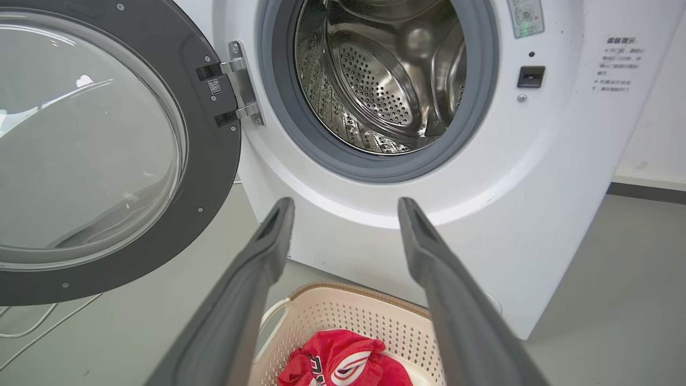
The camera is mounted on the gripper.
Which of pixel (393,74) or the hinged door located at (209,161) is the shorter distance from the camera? the hinged door located at (209,161)
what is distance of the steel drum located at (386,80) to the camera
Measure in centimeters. approximately 71.9 centimeters
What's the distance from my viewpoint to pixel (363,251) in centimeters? approximately 54.5 centimeters
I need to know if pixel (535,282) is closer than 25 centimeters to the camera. no
